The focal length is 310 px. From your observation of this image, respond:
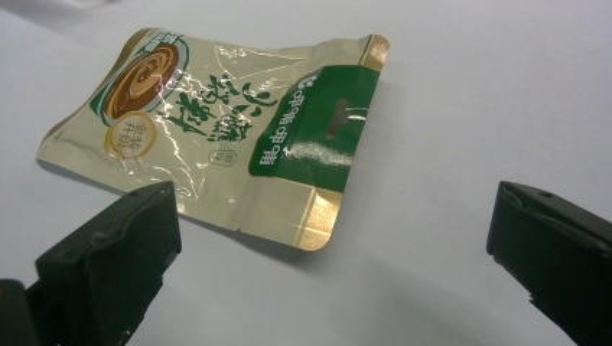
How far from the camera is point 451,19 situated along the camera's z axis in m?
0.221

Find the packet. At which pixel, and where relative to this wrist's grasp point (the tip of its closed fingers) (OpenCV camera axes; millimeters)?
[233,137], offset (-48, -25, 56)

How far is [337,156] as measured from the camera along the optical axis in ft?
0.456

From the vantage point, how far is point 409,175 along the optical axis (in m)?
0.156

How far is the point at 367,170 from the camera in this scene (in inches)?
6.29

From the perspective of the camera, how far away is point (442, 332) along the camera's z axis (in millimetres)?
120

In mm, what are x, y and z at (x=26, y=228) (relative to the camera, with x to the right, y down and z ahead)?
(-142, 29, 158)

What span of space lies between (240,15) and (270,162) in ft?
0.533

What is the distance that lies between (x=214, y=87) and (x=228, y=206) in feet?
0.257

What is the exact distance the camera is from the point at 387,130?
0.172m

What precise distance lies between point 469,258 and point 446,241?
11mm

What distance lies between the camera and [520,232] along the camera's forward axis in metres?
0.076

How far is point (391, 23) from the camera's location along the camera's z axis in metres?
0.224

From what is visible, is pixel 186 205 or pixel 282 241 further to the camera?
pixel 186 205

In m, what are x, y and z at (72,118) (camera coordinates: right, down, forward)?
(-0.136, -0.031, 0.182)

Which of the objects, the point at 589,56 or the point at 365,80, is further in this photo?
the point at 589,56

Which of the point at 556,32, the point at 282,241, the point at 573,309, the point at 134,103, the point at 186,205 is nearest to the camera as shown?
the point at 573,309

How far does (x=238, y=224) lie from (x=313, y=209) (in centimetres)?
3.6
